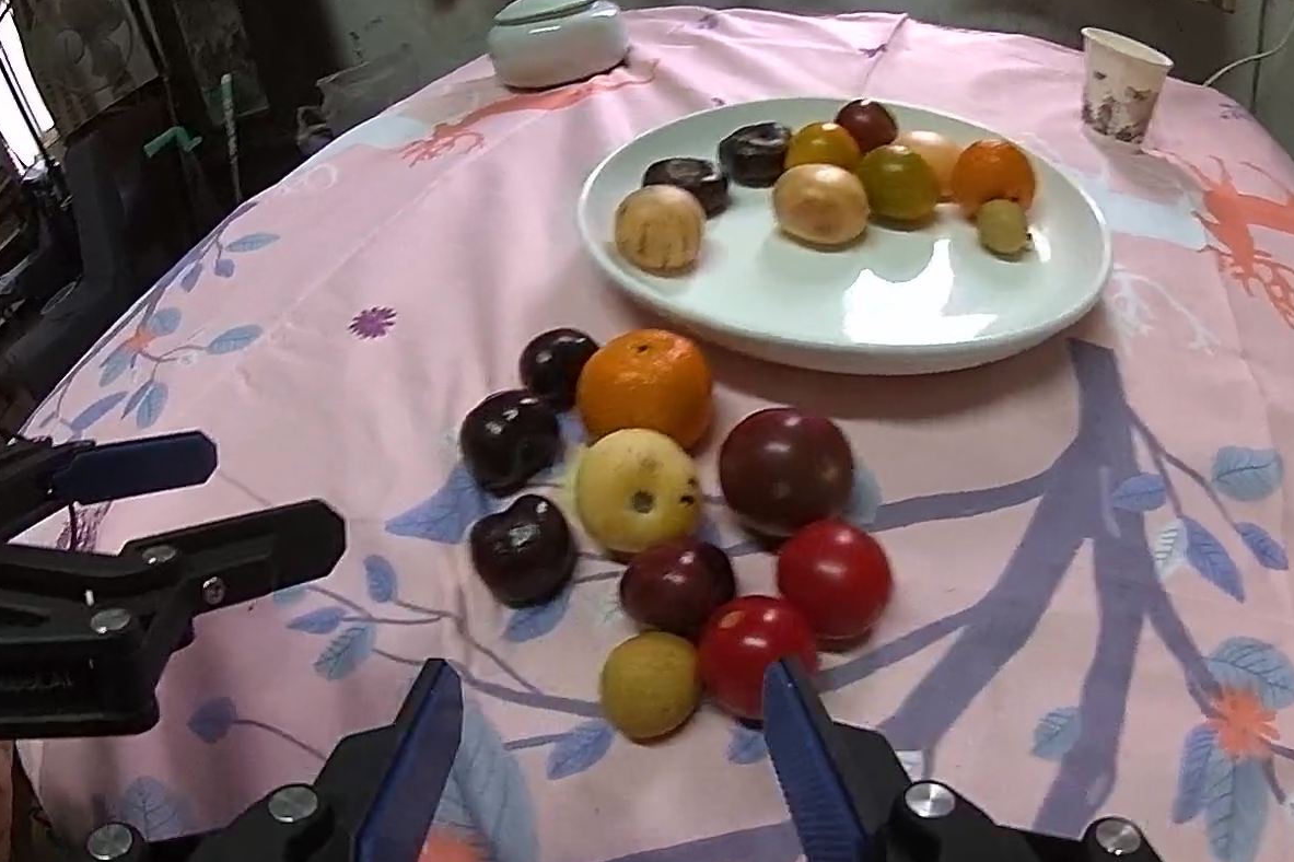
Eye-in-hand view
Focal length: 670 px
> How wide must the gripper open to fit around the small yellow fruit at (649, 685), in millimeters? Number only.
25
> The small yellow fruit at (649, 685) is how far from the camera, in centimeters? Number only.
16.1
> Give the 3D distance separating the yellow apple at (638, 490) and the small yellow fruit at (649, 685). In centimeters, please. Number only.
5.7
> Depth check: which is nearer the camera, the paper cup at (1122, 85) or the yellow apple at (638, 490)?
yellow apple
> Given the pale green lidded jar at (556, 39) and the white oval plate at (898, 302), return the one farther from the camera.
pale green lidded jar
